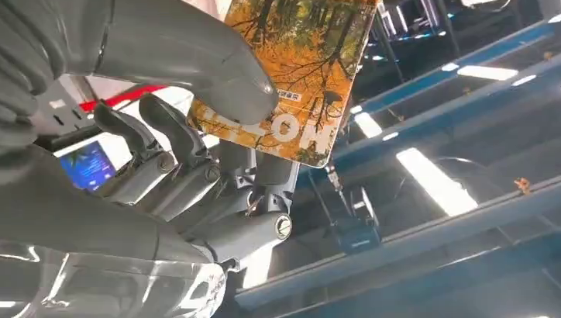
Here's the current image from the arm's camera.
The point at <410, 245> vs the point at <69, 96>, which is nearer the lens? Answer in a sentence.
Of the point at <410, 245> and the point at <69, 96>, the camera is closer to the point at <69, 96>.
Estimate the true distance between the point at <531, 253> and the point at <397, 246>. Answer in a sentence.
The segment joining the point at <531, 253> and the point at <397, 246> has a length of 0.81m.
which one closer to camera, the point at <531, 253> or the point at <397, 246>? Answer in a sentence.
Of the point at <531, 253> and the point at <397, 246>, the lower depth value goes to the point at <531, 253>.
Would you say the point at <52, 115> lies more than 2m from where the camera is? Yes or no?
No.
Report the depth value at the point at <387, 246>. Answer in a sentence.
The point at <387, 246> appears at a camera distance of 2.55m.
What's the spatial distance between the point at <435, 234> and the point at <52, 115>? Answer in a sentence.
Measured in 3D, the distance from the point at <435, 234> to the point at <52, 115> is 2.51m.
